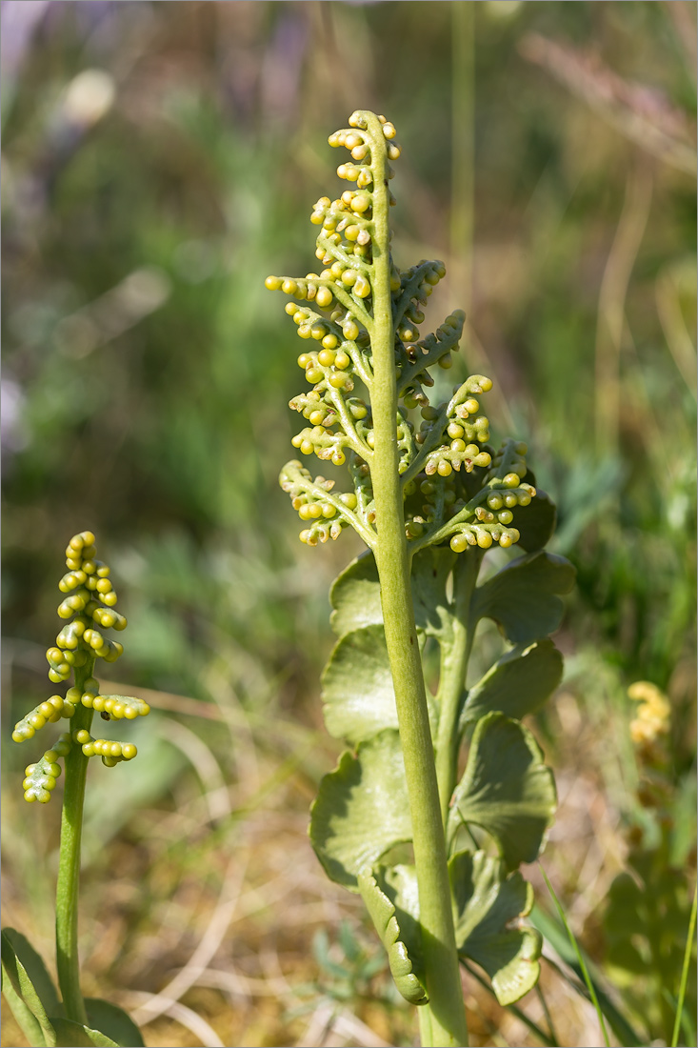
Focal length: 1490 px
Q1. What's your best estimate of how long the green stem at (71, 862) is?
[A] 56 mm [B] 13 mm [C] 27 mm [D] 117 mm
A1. C

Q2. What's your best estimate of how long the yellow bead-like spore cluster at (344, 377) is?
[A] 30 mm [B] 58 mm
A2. A

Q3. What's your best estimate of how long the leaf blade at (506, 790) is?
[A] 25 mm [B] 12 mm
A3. B

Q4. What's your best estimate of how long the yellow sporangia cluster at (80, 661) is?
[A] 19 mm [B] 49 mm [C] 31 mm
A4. A

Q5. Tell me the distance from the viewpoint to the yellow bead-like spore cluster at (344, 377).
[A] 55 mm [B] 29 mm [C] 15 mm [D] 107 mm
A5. D

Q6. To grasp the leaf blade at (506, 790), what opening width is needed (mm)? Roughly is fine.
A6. 8 mm

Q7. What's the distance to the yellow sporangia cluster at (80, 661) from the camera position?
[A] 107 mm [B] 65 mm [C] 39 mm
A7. A

